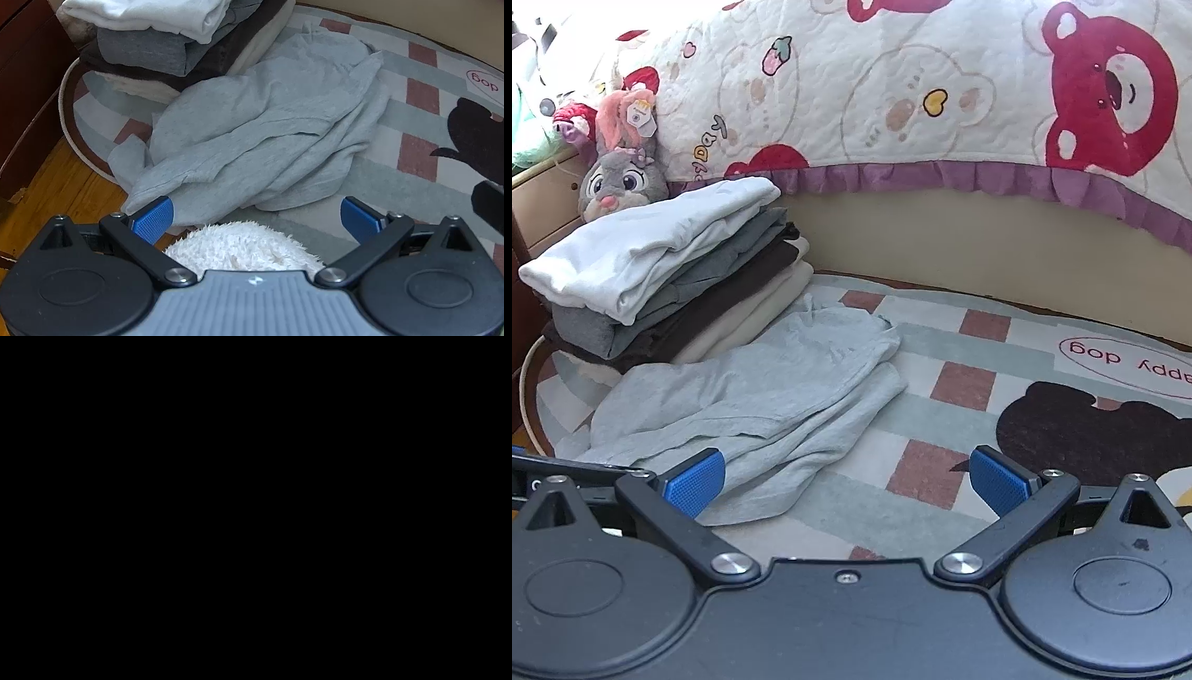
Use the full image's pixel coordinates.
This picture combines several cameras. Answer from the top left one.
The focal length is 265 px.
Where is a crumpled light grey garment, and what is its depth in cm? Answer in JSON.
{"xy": [268, 130], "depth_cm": 32.0}
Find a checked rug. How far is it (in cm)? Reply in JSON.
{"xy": [416, 89], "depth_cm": 40.0}
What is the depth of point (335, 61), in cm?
41.6
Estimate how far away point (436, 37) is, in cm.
44.4
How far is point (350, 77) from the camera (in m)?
0.39
